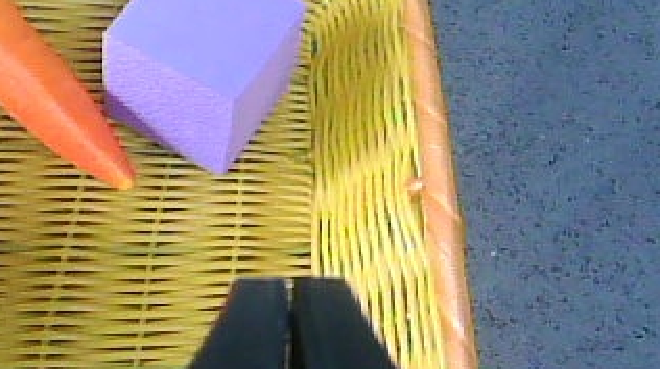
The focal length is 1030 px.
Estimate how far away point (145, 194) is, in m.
0.427
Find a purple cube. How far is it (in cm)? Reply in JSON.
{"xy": [203, 44], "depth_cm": 39.8}
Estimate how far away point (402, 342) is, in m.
0.371
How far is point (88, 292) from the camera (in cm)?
40.0
